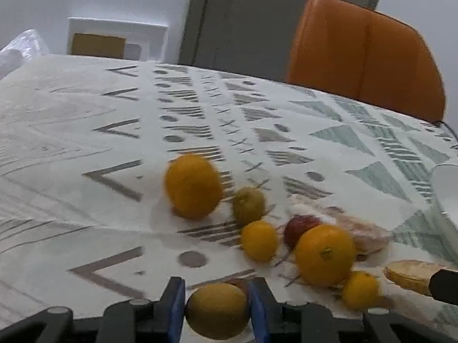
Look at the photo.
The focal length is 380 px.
[request] The orange fruit located at (x=193, y=185): how wide? Round it.
[reply] about 0.04 m
[request] How much distance lies between the patterned cloth located at (x=36, y=203) and the orange fruit located at (x=193, y=185), point to point? Round it.
[reply] about 0.10 m
[request] Depth reading at the orange fruit located at (x=193, y=185)? Round it.
[reply] about 0.24 m
